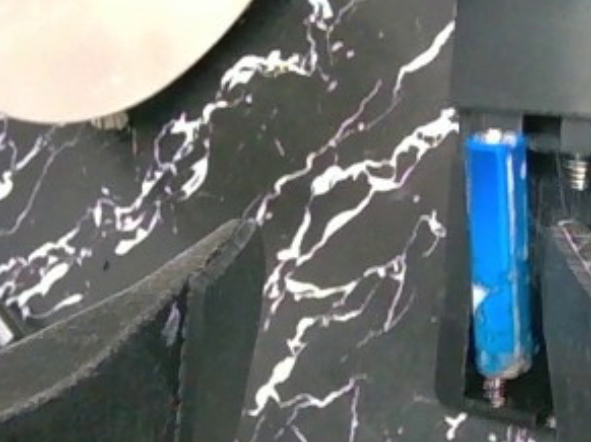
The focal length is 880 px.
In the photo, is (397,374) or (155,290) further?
(397,374)

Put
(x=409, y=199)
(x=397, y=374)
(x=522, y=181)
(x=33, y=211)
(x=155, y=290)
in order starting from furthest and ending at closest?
(x=33, y=211)
(x=409, y=199)
(x=397, y=374)
(x=522, y=181)
(x=155, y=290)

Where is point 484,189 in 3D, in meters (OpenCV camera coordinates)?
(0.032, -0.005, 0.148)

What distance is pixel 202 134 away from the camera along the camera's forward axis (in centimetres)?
57.1

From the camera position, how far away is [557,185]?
14.9 centimetres

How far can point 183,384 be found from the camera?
4.23 inches

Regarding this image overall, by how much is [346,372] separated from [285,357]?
3.7 cm

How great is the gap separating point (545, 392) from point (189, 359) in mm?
70

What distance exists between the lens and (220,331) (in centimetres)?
12.3

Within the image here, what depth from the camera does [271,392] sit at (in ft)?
1.601

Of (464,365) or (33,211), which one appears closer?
(464,365)

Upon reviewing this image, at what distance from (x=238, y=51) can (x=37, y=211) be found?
0.165m

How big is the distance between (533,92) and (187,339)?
0.073m

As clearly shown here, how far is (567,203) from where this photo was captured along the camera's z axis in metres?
0.148

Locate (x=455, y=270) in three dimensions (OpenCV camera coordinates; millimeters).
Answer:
(29, 9, 159)

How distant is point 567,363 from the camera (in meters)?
0.113

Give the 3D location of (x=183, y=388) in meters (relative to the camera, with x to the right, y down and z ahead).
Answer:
(-0.012, 0.019, 0.107)

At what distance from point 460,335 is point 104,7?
397mm

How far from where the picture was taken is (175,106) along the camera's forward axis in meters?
0.589

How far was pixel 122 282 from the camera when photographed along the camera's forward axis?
0.555m

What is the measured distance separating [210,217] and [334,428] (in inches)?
5.99

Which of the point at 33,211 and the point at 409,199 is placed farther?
the point at 33,211

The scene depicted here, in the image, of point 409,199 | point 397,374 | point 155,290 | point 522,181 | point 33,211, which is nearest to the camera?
point 155,290
